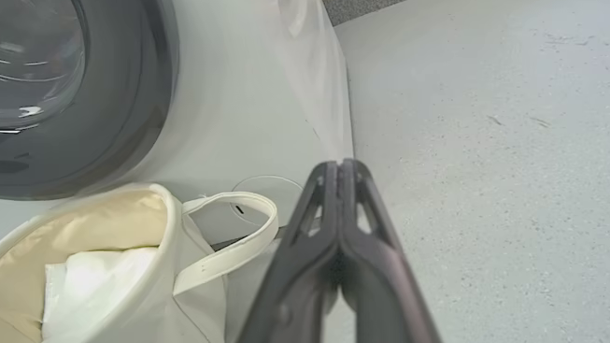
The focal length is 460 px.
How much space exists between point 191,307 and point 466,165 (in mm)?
435

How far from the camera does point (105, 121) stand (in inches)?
21.43

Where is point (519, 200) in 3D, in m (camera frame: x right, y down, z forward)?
(0.293, 0.041, 0.625)

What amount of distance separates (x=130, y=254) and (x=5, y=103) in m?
0.26

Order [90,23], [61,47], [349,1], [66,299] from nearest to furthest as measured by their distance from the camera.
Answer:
[90,23] < [61,47] < [66,299] < [349,1]

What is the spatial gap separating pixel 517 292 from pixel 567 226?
111mm

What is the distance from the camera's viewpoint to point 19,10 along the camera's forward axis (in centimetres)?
51.4

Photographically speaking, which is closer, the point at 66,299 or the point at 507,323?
the point at 507,323

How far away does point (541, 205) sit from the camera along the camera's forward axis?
0.60 meters

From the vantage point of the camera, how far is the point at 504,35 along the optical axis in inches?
34.85

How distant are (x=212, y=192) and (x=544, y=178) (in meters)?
0.47

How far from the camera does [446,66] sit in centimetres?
89.3

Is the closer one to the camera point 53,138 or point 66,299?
point 53,138

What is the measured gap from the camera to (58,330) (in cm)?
67.5

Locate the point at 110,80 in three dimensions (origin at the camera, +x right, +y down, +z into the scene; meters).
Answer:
(-0.213, -0.099, 0.510)

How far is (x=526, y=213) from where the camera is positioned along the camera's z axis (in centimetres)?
60.7

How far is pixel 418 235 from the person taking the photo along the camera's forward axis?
654mm

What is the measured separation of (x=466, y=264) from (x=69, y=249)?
558 mm

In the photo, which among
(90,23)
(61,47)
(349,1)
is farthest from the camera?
(349,1)

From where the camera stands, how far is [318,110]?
1.983ft

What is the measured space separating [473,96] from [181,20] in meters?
0.54

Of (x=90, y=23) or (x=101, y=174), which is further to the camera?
(x=101, y=174)

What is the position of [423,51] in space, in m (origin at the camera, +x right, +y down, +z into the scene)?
(0.253, -0.257, 0.961)
